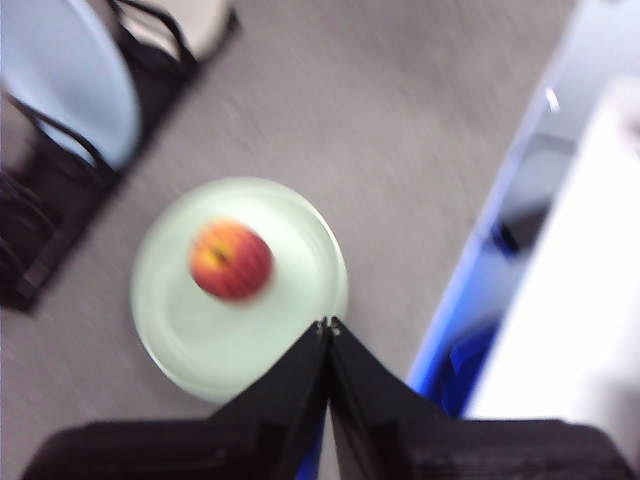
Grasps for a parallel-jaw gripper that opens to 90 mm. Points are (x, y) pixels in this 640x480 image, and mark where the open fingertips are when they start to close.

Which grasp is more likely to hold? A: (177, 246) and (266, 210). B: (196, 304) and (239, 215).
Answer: B

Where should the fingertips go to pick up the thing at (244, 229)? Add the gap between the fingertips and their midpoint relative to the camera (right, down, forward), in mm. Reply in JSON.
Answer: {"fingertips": [[195, 297], [262, 226]], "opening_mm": 86, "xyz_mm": [-88, 19, 408]}

